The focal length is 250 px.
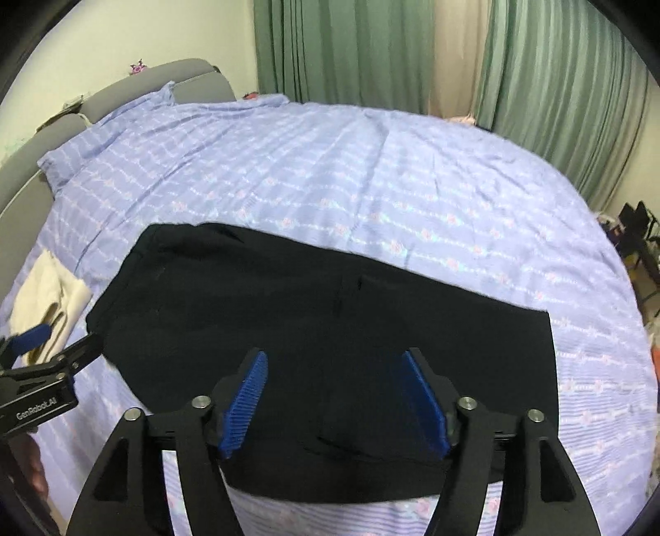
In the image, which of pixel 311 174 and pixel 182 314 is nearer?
pixel 182 314

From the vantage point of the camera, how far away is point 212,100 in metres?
1.009

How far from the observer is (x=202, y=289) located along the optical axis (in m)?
0.288

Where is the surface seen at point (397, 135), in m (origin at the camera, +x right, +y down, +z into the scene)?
(0.183, -0.427, 0.625)

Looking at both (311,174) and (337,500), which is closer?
(337,500)

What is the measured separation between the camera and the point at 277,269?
0.985 feet

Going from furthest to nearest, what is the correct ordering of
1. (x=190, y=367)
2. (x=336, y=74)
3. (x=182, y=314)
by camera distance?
(x=336, y=74), (x=182, y=314), (x=190, y=367)

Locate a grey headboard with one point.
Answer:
(124,87)

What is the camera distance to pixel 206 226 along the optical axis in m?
0.325

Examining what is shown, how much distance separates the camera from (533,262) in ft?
1.120

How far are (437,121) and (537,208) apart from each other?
0.656 meters

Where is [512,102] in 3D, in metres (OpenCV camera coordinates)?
(1.255, -1.276, 1.102)

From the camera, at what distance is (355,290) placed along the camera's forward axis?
282 mm

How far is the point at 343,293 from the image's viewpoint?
0.920 feet

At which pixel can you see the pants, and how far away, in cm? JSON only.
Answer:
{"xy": [330, 313], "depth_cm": 26.5}

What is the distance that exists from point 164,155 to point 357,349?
0.741 meters

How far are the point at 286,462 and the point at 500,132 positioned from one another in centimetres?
212.0

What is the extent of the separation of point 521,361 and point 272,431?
277 mm

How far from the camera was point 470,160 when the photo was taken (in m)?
0.586
